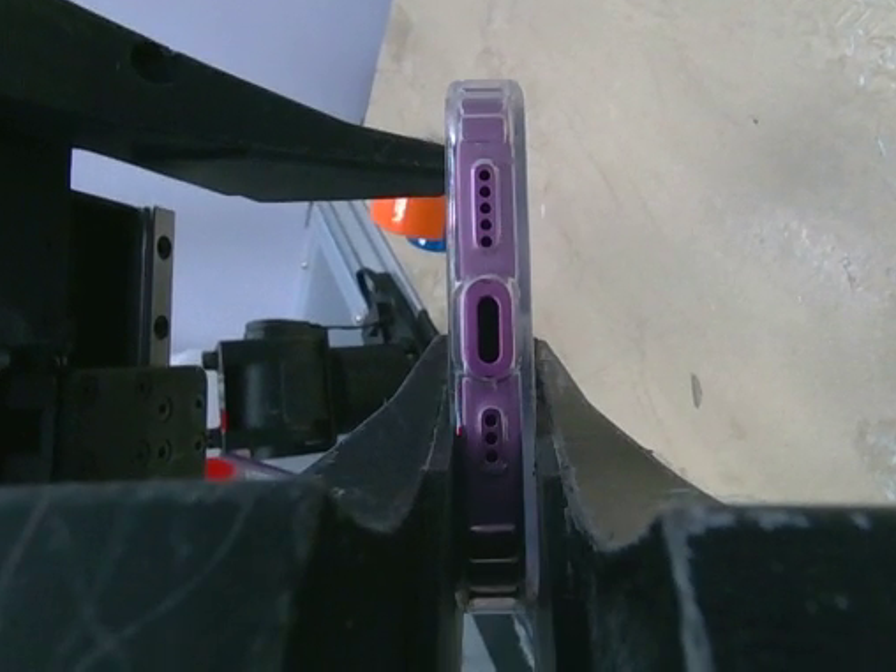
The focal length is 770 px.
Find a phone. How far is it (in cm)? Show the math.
Location: (492, 367)
Edge pixels: (481, 82), (500, 608)
Size in pixels = sqrt((500 - 481)**2 + (608 - 82)**2) = 526 px
Real size ~ 7.4 cm
Depth = focal length * real size / size in pixels = 770 * 7.4 / 526 = 10.8 cm
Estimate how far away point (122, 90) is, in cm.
13.3
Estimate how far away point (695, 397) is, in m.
0.335
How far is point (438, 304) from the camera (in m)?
0.557
